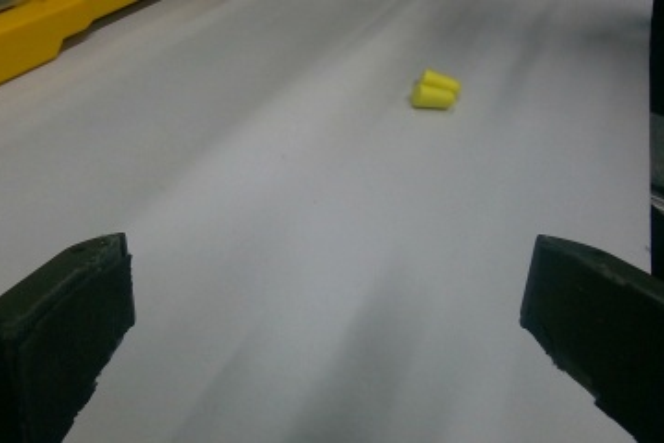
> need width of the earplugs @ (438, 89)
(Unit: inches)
Approximately 1.0 in.
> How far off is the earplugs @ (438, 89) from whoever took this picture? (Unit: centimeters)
Around 22.9 cm.
